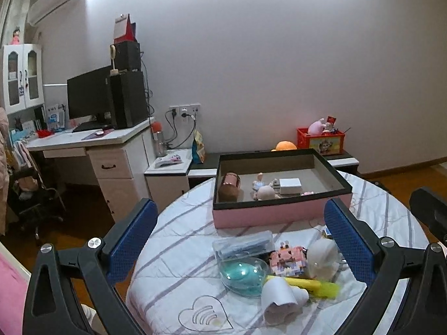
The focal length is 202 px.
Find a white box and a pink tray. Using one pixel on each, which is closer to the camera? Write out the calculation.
White box: at (289, 186), depth ≈ 44.2 cm
Pink tray: at (276, 214), depth ≈ 35.5 cm
Depths: 35.5 < 44.2
Closer to the camera: pink tray
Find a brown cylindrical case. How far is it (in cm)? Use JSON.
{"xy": [229, 186], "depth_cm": 43.0}
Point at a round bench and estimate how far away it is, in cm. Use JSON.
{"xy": [165, 282], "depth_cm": 23.1}
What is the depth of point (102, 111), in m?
1.272
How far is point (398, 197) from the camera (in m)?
1.322
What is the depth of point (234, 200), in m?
0.437
